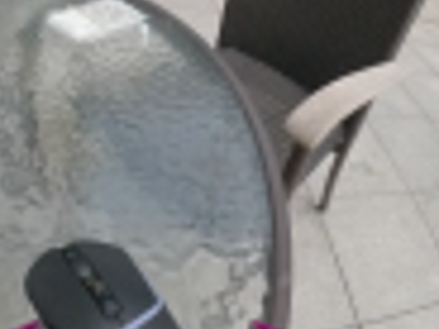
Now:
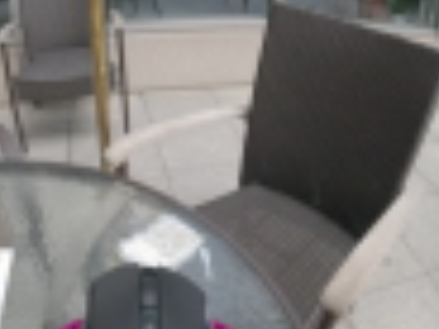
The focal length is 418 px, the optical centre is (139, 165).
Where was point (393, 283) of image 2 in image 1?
[373, 195]
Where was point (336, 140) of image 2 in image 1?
[323, 6]
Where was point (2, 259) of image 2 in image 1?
out of view
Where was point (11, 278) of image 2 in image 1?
out of view
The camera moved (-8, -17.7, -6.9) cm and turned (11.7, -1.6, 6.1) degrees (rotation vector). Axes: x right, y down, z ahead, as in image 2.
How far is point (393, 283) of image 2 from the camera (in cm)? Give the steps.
In image 1: (373, 195)
Lens distortion: too large to triangulate
Depth by eye ≈ 136.6 cm
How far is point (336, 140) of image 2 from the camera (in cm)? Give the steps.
In image 1: (323, 6)
Lens distortion: too large to triangulate
Depth by eye ≈ 99.7 cm
